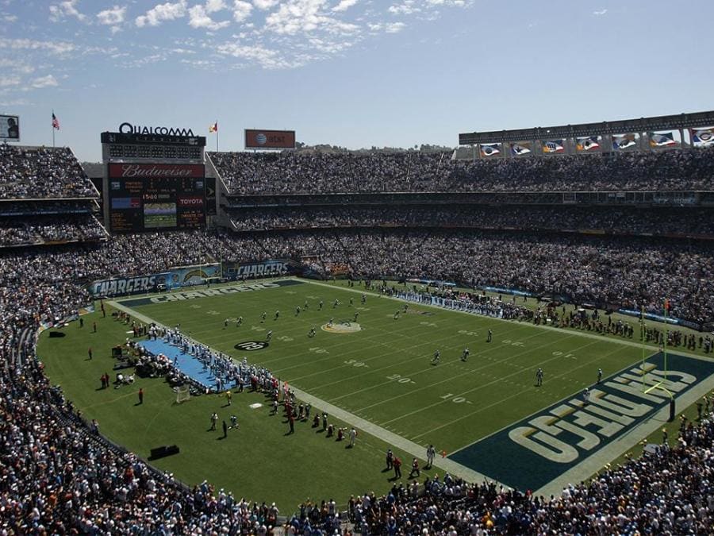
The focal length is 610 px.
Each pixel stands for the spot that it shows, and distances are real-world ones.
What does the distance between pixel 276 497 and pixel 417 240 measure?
57173 mm

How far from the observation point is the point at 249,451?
2414cm

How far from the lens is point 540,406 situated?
2857cm

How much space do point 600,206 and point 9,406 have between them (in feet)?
196

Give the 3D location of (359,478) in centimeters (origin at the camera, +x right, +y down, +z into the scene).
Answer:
(9, 760, 2202)

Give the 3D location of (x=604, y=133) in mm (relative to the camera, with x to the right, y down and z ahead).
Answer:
(28815, -15645, 71555)

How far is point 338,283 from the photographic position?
2558 inches

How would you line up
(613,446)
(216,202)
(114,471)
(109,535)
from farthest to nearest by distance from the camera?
(216,202) → (613,446) → (114,471) → (109,535)

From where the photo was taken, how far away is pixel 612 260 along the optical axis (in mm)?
57701

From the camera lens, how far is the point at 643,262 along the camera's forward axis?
5526 cm

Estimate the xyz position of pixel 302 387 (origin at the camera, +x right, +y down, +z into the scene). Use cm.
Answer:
(-282, 619, 3146)

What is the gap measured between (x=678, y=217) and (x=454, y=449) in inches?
1805

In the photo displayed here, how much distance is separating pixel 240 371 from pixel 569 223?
153ft

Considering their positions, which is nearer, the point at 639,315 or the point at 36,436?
the point at 36,436

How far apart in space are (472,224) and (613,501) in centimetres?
5916

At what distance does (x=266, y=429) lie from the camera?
86.3ft

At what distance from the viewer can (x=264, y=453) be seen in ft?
78.6

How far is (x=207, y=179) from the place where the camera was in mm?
72185

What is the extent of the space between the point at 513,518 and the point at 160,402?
18.8 meters

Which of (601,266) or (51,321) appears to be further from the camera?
(601,266)

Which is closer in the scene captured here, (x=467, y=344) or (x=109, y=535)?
(x=109, y=535)

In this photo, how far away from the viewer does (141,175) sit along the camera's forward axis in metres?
67.2

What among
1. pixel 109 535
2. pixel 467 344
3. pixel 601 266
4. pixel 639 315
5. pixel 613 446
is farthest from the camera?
pixel 601 266
